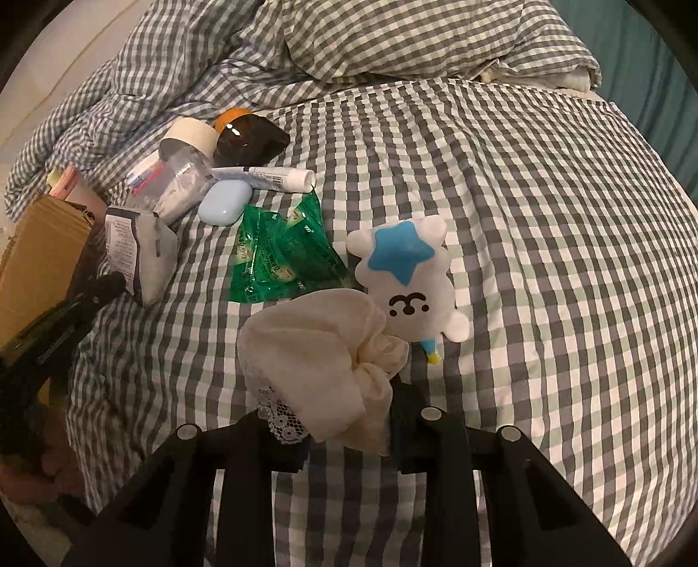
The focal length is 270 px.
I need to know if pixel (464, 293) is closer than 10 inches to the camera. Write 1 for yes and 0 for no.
1
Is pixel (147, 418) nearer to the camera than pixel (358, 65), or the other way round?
pixel (147, 418)
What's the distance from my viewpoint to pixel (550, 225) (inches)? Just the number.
5.9
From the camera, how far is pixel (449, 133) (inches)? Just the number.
7.6
